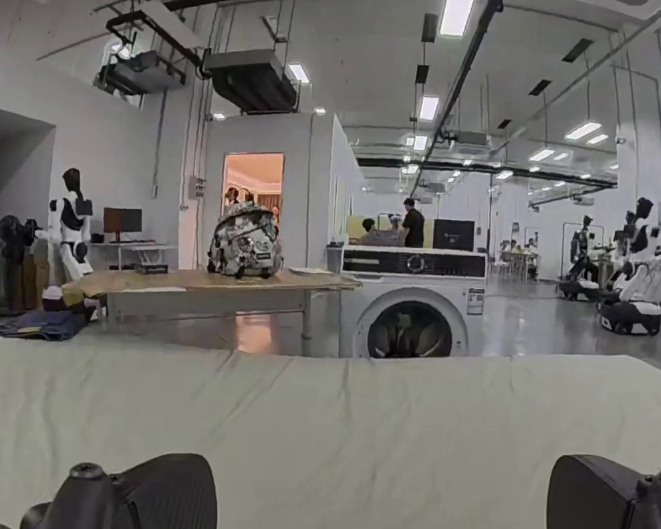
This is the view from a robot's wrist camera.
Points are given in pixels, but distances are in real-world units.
1. Could you work out the distance between pixel (210, 155) and pixel (444, 521)?
716 cm
2. How far off is pixel (589, 154) from whoever took this picture?
695 cm
3. Determine whether pixel (136, 423) is located at a distance greater than 120 cm from the camera.
no
4. Determine the distance from pixel (369, 210) to pixel (136, 423).
809 cm
5. Tell me how far it is between pixel (444, 229) and pixel (589, 154).
387 cm
6. I need to know if pixel (210, 155) is closer than 1000 cm to the camera.
yes
7. Tell me the distance from the camera to pixel (444, 521).
35 cm
8. Is the separation between pixel (369, 210) and the camera under 2000 cm?
yes
